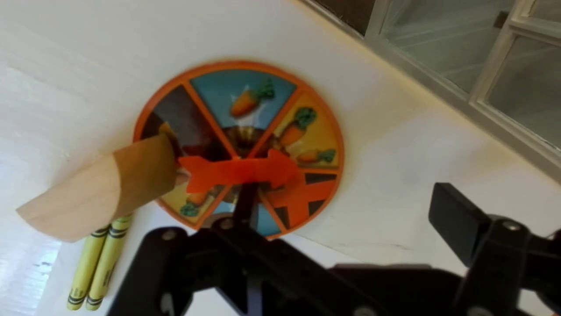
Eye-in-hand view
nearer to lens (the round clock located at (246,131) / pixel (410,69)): the round clock located at (246,131)
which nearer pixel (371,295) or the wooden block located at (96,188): pixel (371,295)
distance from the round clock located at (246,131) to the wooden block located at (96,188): 65 mm
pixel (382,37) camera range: 953 mm
